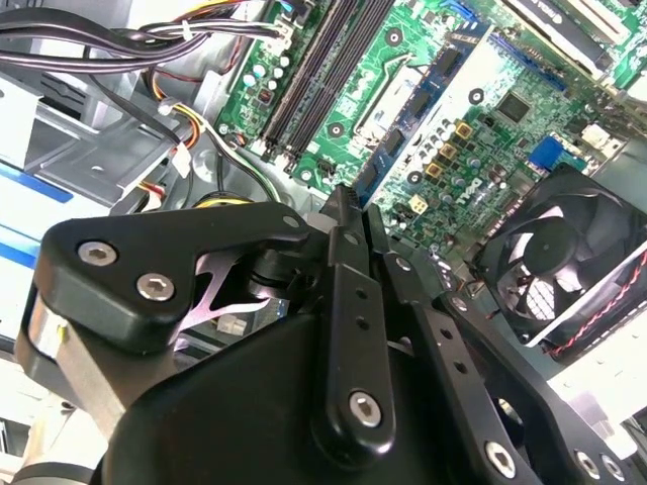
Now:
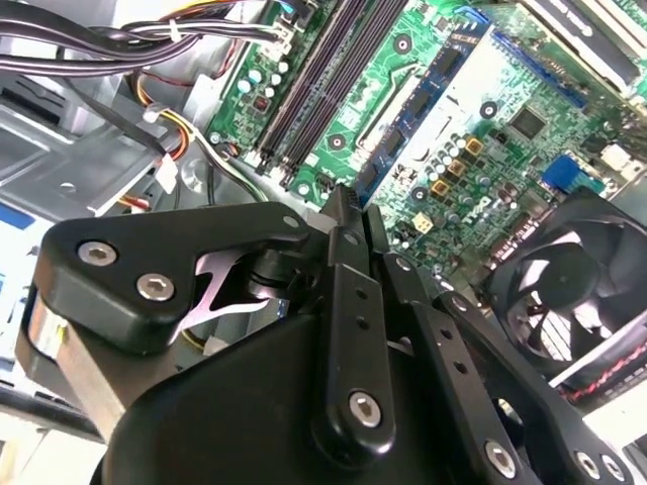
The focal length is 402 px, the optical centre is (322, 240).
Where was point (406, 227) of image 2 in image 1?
[403, 209]
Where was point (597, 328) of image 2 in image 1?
[578, 291]
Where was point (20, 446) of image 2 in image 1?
[46, 426]
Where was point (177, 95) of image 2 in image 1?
[187, 90]
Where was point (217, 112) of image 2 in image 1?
[225, 105]
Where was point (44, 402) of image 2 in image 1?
hidden
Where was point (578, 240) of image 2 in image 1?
[561, 214]
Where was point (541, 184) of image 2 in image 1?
[528, 164]
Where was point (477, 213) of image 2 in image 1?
[470, 194]
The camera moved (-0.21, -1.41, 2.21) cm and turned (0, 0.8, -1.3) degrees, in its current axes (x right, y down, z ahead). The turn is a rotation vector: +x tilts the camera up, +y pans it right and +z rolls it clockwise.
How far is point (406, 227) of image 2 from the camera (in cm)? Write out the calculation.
In image 1: (403, 209)
Lens distortion: small
With the camera's turn undone = (403, 209) rotated by (0, -0.8, 1.3) degrees = (398, 211)
Shift in y = 211 − 227 = -16 px
Pixels from centre = 211 − 240 = -29 px
Depth = (focal length × move down − pixels from centre × move ahead) ÷ shift = (402 × (-1.41) − (-29) × 2.21) ÷ (-16) = (-566.82 − (-64.09)) ÷ (-16) = -502.73 ÷ (-16) = 31.4 cm
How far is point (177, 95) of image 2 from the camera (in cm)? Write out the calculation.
In image 1: (187, 90)
Lens distortion: small
With the camera's turn undone = (187, 90) rotated by (0, -0.8, 1.3) degrees = (184, 86)
Shift in y = 86 − 95 = -9 px, too small to triangulate
Depth ≈ 27.7 cm
